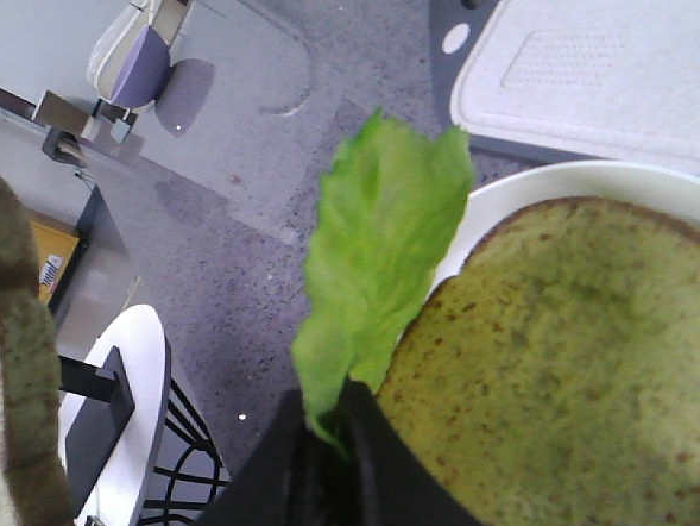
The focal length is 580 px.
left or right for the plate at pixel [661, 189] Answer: Right.
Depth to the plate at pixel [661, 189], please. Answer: About 152 millimetres.
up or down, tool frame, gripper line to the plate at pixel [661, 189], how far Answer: Up 37 millimetres.
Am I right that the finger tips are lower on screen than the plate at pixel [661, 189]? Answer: Yes.
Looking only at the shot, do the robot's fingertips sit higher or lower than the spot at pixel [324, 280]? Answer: Lower.
